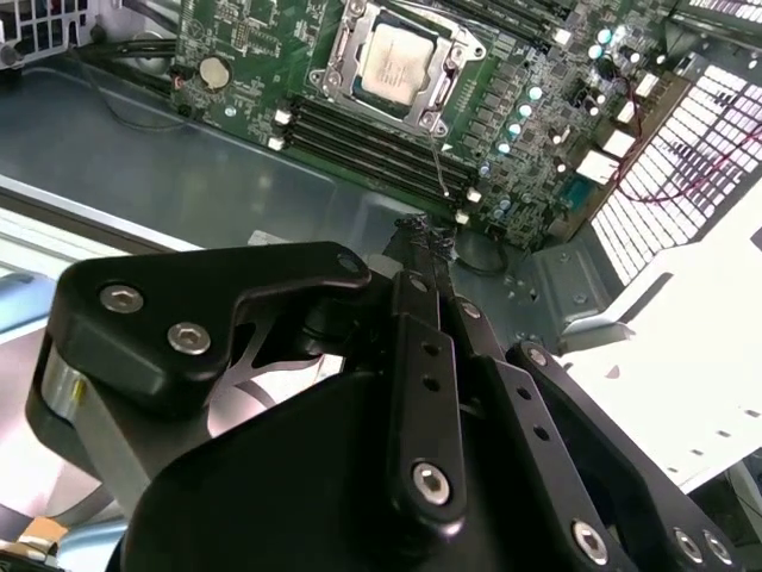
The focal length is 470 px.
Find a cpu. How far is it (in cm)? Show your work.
Pixel: (392, 62)
Edge pixels: (368, 53), (425, 76)
Size in pixels = √((425 - 368)² + (76 - 53)²) = 61 px
Real size ≈ 3.9 cm
Distance from the camera = focal length · real size / size in pixels = 470 · 3.9 / 61 = 30.0 cm
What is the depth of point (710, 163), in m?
0.229
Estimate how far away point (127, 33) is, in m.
0.333
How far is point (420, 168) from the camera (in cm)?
35.1
